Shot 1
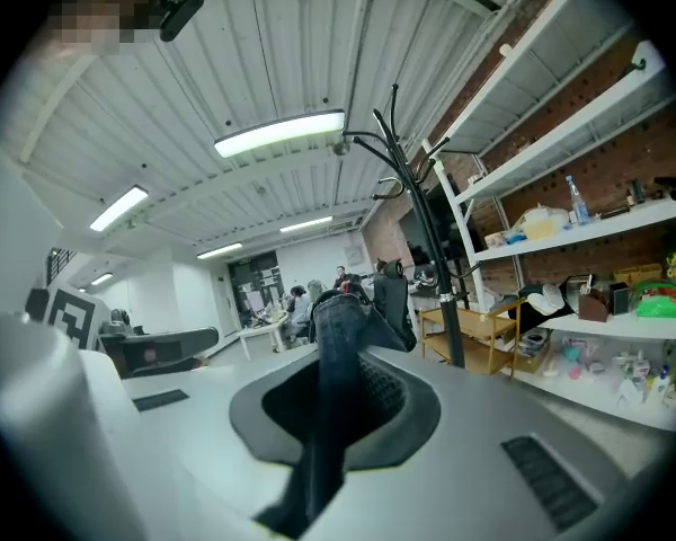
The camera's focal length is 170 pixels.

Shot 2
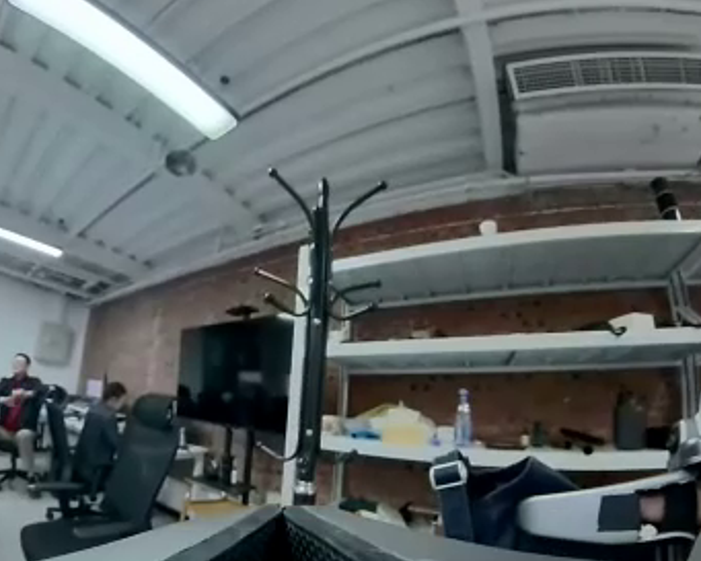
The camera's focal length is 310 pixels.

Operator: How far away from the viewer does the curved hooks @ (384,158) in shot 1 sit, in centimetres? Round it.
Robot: About 47cm.
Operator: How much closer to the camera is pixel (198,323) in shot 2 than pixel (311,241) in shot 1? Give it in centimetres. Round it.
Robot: 179cm.
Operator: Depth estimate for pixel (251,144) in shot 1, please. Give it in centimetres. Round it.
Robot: About 122cm.
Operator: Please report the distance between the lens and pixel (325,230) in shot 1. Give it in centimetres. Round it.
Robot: About 444cm.
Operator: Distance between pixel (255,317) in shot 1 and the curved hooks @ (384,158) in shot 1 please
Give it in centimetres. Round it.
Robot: About 236cm.
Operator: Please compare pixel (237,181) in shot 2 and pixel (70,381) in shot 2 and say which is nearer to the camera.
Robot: Pixel (237,181) in shot 2.
